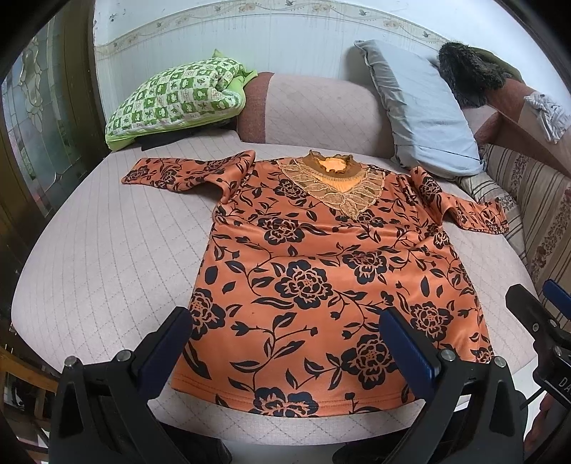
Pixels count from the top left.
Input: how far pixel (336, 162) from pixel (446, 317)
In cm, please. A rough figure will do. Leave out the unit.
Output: 44
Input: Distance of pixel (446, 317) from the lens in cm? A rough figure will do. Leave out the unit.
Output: 25
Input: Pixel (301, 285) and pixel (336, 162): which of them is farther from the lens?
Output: pixel (336, 162)
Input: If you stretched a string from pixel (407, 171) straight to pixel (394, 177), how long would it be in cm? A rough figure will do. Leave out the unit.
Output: 11
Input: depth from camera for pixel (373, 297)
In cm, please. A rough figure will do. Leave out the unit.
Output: 28
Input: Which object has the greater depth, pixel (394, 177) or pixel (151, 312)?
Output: pixel (394, 177)
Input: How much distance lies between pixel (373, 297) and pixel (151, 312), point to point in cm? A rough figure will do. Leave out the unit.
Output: 31
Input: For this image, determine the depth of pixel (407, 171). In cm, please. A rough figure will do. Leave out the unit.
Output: 58
